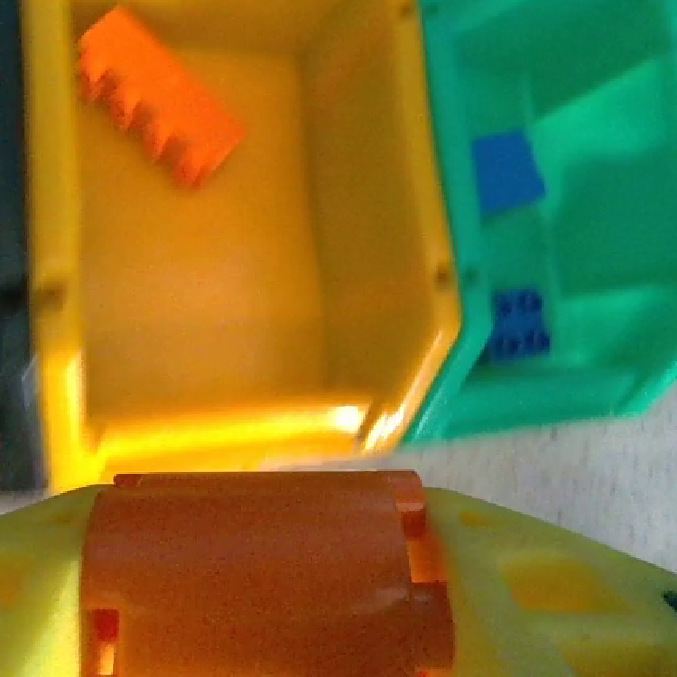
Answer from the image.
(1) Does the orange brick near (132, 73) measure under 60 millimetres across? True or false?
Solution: true
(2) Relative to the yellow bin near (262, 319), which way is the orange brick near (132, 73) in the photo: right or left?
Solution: left
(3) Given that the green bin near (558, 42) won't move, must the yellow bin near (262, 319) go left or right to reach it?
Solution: right
